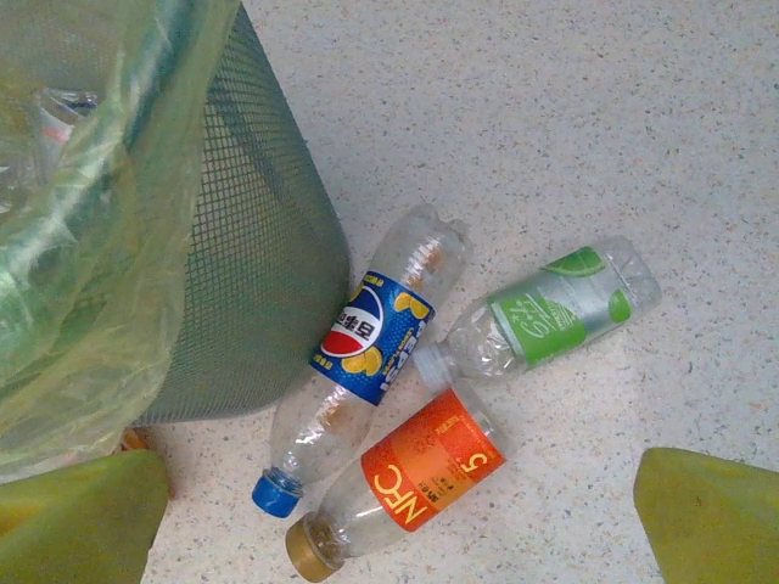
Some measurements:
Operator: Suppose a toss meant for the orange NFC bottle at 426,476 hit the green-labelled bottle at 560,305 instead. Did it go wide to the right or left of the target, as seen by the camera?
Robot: Right.
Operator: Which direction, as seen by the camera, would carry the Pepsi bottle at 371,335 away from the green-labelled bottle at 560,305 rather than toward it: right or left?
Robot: Left.
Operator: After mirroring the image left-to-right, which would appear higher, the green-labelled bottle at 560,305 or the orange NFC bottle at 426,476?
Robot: The green-labelled bottle.
